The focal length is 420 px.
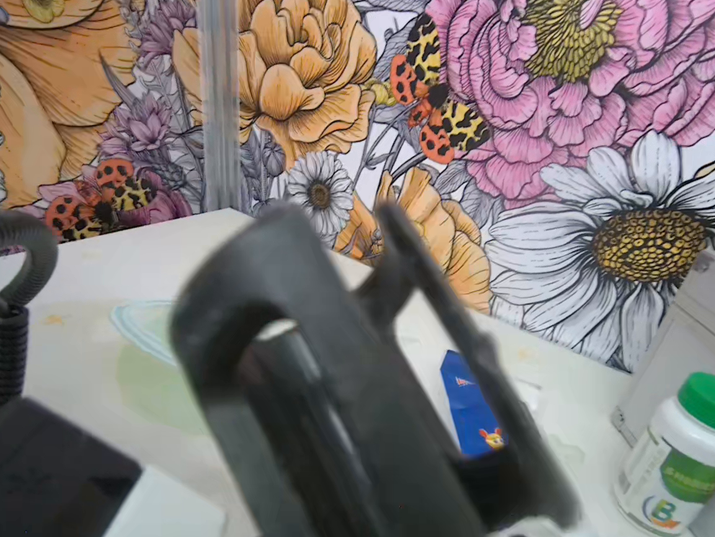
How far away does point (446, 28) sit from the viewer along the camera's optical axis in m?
0.509

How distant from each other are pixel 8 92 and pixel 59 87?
5.1cm

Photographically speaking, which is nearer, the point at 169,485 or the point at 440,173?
the point at 169,485

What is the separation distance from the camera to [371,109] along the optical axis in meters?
0.586

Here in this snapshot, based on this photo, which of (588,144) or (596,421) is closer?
(596,421)

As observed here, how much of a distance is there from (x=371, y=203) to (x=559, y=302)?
0.288 meters

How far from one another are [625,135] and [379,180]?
0.303 meters

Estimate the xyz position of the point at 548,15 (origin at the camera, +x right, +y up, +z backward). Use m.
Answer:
(0.200, 0.242, -0.448)

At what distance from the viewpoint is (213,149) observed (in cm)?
72.8

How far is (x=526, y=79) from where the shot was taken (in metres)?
0.472

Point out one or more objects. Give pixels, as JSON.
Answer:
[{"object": "clip", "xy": [319, 443]}]

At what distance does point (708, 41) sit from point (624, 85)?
0.069 metres

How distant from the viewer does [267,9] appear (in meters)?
0.636

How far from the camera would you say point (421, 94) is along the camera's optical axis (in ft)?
1.779

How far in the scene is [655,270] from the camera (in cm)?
44.0

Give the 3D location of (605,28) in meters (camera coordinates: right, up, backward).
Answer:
(0.248, 0.219, -0.422)

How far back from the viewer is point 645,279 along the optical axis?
17.57 inches

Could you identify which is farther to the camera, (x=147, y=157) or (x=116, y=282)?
(x=147, y=157)
